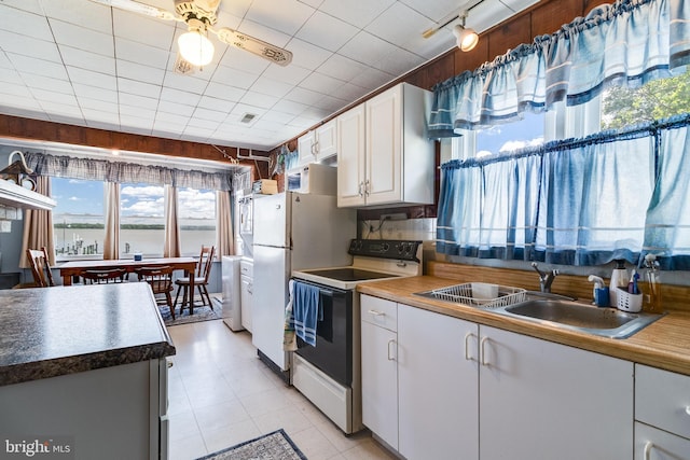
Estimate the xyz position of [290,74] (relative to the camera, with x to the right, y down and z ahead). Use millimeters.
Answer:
(-448, -1276, 2566)

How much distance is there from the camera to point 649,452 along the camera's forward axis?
0.85 m

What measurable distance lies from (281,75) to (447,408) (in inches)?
102

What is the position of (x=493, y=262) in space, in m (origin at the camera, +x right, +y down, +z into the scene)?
(0.91, 0.20, 1.92)

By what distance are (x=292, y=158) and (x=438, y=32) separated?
2414mm

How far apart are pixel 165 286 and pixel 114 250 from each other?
4.85ft

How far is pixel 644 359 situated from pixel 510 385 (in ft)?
1.42

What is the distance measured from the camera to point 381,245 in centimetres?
250

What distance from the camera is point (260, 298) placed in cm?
292

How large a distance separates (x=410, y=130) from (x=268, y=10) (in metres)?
1.12

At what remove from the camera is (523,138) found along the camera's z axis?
72.7 inches

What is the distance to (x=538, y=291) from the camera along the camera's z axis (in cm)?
164

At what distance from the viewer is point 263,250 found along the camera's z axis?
284 cm

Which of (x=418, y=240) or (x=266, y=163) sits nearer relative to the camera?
(x=418, y=240)

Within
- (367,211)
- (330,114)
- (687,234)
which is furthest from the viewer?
(330,114)

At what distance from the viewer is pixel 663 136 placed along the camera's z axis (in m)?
1.29

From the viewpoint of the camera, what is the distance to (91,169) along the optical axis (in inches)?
189

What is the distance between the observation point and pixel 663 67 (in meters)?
1.29

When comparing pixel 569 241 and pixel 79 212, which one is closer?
pixel 569 241

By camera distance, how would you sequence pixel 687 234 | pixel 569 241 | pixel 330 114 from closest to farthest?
pixel 687 234, pixel 569 241, pixel 330 114

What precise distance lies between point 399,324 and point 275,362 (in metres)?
1.48

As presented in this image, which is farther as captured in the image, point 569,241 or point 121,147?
point 121,147

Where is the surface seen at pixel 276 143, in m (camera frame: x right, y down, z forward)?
(-1.00, -1.26, 4.57)
